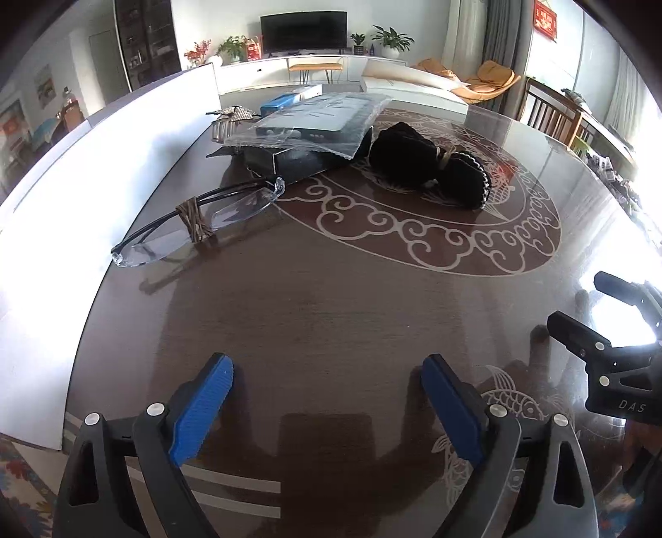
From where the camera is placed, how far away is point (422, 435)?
10.0 centimetres

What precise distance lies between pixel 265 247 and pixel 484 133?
42.0 centimetres

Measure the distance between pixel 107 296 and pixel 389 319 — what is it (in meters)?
0.202

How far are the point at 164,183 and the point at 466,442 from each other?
31.7 cm

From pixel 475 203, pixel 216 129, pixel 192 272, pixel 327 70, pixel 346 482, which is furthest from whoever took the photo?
pixel 327 70

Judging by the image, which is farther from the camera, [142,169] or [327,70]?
[327,70]

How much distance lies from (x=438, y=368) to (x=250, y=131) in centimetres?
21.5

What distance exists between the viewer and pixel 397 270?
6.06 inches

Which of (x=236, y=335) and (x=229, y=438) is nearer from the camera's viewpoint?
(x=229, y=438)

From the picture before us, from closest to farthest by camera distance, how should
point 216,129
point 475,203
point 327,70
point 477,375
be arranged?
point 477,375 → point 475,203 → point 216,129 → point 327,70

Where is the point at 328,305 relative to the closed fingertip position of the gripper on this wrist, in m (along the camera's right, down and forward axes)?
(0.002, -0.024, 0.010)

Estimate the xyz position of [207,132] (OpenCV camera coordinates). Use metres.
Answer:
(-0.171, -0.223, 0.296)

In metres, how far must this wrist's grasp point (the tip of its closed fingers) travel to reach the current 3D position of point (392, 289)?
0.054

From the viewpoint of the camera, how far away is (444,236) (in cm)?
17.0

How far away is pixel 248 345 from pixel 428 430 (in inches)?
3.97

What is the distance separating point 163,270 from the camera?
0.511 ft

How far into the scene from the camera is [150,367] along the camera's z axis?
0.385 ft

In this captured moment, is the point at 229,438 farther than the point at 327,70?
No

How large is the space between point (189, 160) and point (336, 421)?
30.4 centimetres

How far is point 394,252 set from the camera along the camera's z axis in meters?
0.161

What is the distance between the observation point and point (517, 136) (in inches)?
13.68

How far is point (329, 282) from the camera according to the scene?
149mm

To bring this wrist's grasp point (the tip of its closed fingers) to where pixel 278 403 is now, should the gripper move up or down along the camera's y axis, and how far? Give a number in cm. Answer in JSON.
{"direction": "down", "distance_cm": 2.2}

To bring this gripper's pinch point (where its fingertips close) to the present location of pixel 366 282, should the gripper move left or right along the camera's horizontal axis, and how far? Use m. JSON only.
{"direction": "right", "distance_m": 0.024}

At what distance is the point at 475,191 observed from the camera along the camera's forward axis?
17.0cm

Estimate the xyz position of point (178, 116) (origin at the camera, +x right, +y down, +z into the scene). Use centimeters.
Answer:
(-17.9, -20.6, 22.4)

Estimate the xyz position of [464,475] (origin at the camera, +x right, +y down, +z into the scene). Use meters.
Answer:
(0.068, 0.094, 0.085)
